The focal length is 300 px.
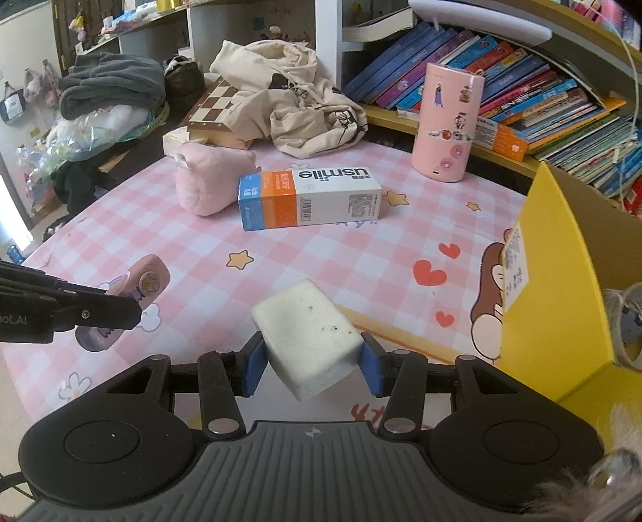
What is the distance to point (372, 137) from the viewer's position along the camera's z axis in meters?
0.499

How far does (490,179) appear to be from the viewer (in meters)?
0.442

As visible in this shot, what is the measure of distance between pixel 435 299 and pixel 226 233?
217 mm

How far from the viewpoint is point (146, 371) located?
0.250 ft

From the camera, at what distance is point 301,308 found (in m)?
0.143

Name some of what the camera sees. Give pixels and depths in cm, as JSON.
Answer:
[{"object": "bookshelf", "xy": [502, 100], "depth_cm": 37.7}, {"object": "sponge", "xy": [309, 335], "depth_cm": 13.2}, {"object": "toothpaste box", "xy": [309, 198], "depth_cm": 29.2}, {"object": "yellow box", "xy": [562, 261], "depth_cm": 14.1}]

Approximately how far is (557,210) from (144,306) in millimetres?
291

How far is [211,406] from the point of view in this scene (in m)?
0.064

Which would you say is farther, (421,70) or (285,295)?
(421,70)

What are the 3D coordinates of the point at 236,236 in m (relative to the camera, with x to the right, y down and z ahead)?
(-0.076, -0.032, 0.303)

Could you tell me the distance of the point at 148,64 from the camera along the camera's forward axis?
431 millimetres

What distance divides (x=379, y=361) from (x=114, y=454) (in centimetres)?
8.7

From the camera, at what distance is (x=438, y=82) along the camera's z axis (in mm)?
303

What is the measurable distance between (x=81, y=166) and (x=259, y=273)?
43.9 centimetres

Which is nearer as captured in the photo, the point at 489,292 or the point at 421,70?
the point at 489,292

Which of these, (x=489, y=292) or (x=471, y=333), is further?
(x=489, y=292)

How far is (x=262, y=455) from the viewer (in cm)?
4.8

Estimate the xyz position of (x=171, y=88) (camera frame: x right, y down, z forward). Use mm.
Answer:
(-271, -351, 465)
